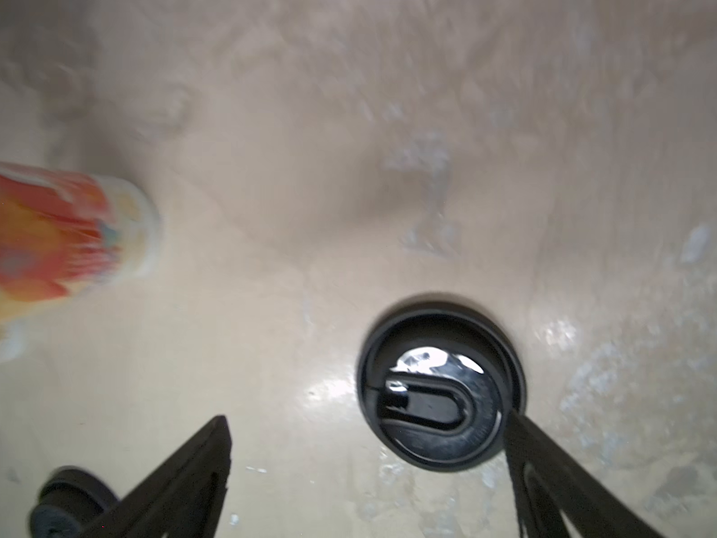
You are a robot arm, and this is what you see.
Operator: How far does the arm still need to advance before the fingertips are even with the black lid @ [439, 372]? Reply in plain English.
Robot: Measured along the approach axis, the fingertips are short of the black lid @ [439, 372] by 2.0in.
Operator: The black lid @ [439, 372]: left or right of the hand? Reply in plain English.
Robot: In the photo, the black lid @ [439, 372] is found to the right of the gripper.
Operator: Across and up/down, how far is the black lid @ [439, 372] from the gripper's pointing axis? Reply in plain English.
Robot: To center the black lid @ [439, 372] on the tool axis, the gripper moves 1.3in to the right and 1.0in down.
